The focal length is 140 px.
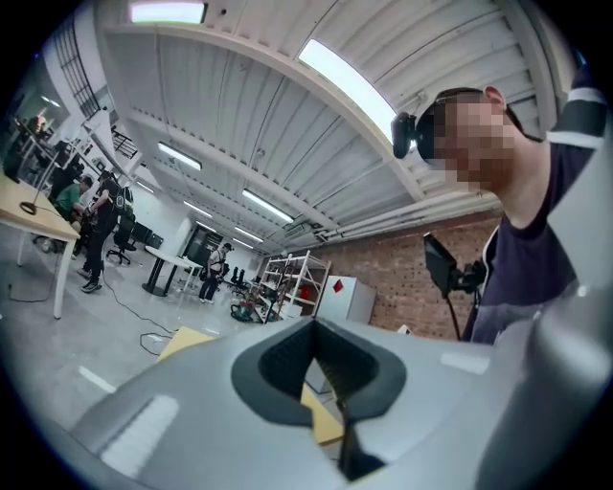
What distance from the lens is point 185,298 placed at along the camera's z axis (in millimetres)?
2521

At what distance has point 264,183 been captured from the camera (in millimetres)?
2496

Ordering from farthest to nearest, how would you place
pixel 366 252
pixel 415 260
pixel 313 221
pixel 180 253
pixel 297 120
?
pixel 180 253
pixel 313 221
pixel 366 252
pixel 415 260
pixel 297 120

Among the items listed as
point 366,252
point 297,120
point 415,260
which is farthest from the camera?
point 366,252

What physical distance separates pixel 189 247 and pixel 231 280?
2069 millimetres

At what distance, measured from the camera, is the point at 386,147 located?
4.038 ft

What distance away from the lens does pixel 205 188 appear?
3.497 m

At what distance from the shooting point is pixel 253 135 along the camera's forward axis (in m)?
1.725

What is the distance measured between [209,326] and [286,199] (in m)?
2.658

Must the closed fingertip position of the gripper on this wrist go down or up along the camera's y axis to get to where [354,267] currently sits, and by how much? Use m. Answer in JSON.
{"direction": "down", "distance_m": 0.357}

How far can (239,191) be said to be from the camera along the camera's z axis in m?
3.309

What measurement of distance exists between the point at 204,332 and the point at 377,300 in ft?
8.517

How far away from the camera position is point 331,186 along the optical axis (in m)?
2.295

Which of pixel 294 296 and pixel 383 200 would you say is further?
pixel 294 296

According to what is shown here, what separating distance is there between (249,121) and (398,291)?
3.030 m

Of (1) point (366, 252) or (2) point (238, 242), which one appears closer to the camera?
(1) point (366, 252)

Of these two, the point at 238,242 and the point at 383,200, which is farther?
the point at 238,242

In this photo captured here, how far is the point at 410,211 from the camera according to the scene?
1.637 metres

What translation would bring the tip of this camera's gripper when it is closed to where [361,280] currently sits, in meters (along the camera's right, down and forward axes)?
(0.831, 0.545, 2.188)

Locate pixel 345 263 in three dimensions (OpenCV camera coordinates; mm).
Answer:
(681, 373, 2824)

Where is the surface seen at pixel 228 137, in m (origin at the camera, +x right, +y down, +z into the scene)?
(-1.319, -1.725, 1.812)

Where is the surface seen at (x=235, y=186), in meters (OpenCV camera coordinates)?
(-1.833, -1.427, 3.126)

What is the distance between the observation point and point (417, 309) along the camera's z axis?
1.393 m

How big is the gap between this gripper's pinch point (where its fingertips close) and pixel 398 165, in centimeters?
182.2

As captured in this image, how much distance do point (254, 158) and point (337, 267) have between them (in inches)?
102.18

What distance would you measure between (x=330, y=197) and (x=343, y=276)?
150.5 centimetres

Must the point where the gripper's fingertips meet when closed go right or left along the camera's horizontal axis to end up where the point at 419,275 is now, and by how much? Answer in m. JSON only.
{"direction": "right", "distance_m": 1.350}
